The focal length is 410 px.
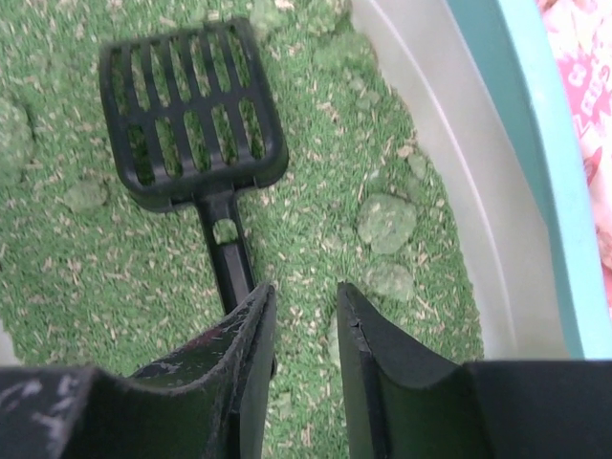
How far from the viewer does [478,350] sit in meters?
0.282

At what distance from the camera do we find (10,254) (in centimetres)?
25.7

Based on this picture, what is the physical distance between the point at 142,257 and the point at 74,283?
0.143 ft

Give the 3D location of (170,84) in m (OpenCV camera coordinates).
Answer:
(-0.079, -0.085, 0.244)

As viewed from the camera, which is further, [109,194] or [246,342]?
[109,194]

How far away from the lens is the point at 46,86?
262 millimetres

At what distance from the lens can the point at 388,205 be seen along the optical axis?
26.3cm

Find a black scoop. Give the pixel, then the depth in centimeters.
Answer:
(190, 110), 23.8 centimeters

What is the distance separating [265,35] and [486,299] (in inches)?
8.94

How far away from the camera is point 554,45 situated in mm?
247

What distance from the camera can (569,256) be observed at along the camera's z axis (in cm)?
15.2

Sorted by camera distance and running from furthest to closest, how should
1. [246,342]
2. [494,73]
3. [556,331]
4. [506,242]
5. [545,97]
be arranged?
[506,242] > [556,331] > [494,73] > [545,97] > [246,342]

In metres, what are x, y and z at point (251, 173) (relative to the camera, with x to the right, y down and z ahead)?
(-0.032, -0.033, 0.244)

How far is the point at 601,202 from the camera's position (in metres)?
0.223

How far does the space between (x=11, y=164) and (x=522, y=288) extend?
1.015 ft

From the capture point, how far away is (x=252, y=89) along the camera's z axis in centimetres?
24.0

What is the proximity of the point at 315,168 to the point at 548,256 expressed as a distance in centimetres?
14.5
